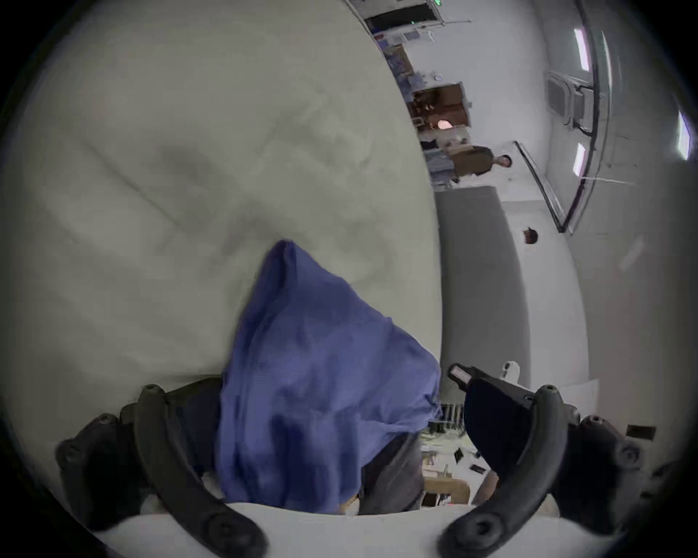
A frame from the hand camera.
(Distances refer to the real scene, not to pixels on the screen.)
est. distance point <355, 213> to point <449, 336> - 95.5 centimeters.
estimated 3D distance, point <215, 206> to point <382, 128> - 42.2 centimeters.
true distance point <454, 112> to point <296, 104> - 807.3 centimeters.
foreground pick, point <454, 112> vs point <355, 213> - Point <355, 213>.
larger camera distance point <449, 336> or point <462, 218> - Point <462, 218>.
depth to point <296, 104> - 13.9 centimeters.
